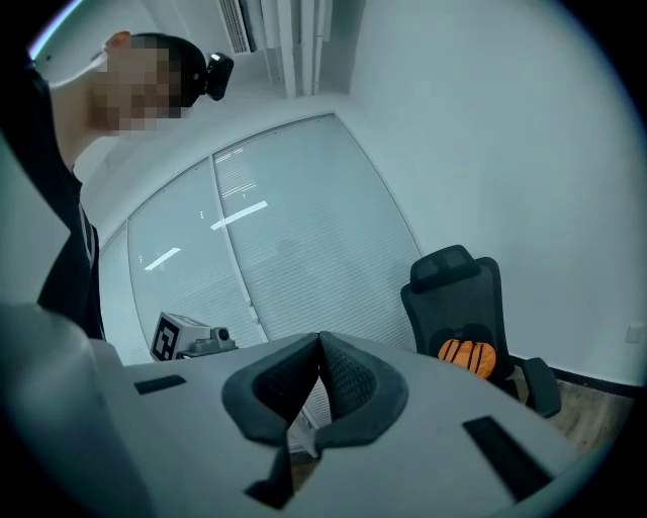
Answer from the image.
Q1. From the camera's point of view, is the surface at (366, 211) or the surface at (456, 289) farther away?
A1. the surface at (366, 211)

Q2. Measure how far the surface at (366, 211) and the surface at (239, 147) are from each other.
A2. 1135 mm

Q3. Is the camera closer to the surface at (438, 280) than to the surface at (239, 147)? Return a boolean.
A3. true

